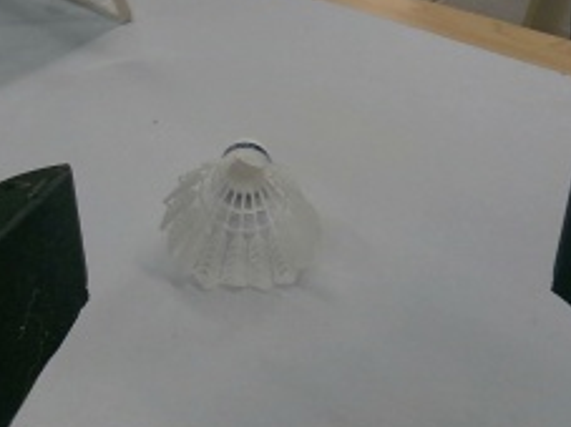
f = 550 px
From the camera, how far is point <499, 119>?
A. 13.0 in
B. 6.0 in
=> A
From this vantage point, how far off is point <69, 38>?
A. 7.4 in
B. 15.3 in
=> B
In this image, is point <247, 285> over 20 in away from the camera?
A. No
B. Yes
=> A
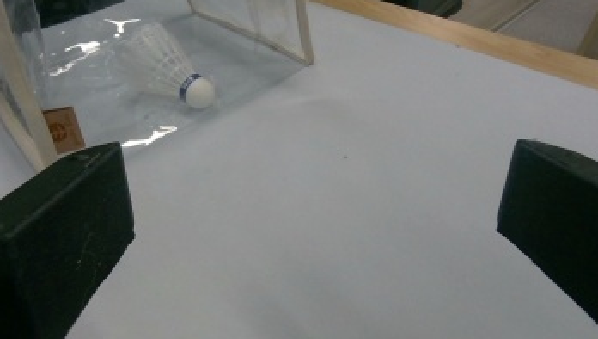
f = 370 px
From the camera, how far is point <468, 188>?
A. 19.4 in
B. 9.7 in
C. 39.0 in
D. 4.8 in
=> B
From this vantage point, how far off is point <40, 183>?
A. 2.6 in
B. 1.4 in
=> A
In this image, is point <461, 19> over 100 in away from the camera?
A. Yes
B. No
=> B
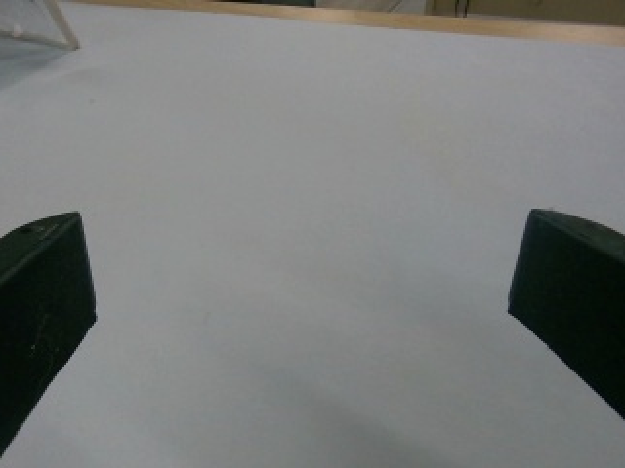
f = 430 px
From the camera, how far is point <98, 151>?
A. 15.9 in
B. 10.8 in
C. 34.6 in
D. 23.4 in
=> B
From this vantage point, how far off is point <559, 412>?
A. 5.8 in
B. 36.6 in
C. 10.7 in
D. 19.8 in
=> A
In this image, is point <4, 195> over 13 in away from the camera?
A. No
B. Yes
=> A
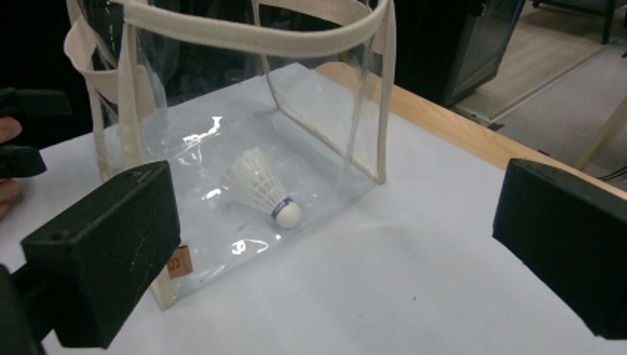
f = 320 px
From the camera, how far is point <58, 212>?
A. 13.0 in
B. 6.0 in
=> A
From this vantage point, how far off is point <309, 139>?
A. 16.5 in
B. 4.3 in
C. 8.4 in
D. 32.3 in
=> A
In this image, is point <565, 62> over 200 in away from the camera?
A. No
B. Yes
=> A
